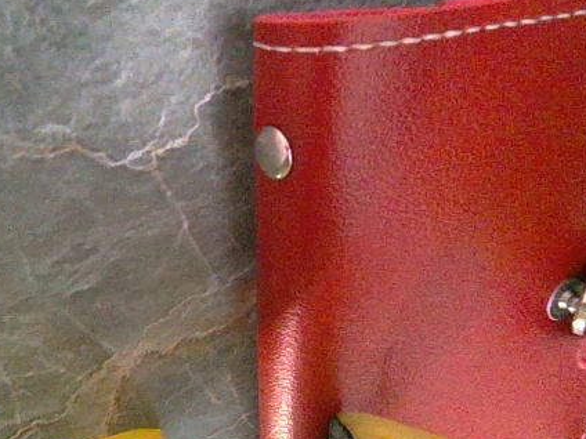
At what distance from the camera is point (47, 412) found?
0.080 metres

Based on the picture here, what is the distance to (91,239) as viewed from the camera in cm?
7.3

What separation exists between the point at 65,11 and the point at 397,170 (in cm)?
4.5

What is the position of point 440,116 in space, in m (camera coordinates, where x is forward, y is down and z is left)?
(0.070, -0.013, -0.018)

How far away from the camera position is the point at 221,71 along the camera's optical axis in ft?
0.239

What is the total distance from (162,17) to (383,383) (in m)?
0.065

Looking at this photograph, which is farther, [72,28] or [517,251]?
[517,251]

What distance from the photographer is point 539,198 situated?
8.6cm

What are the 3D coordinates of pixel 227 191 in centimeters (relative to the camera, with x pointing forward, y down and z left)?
(8.0, -0.4, 1.0)

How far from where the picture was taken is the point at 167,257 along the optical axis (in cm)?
7.9

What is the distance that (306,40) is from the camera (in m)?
0.061

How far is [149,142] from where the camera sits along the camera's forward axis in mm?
72

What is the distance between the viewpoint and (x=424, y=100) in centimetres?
6.8

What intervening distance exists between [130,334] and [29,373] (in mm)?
16

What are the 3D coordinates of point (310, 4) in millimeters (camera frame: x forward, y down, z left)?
(75, -29, -2)

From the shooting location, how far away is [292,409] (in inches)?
3.38

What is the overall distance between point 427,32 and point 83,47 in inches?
1.59

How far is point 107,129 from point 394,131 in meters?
0.036

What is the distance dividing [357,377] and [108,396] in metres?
0.040

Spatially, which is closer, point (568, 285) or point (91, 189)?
point (91, 189)

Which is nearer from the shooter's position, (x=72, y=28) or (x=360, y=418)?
(x=72, y=28)
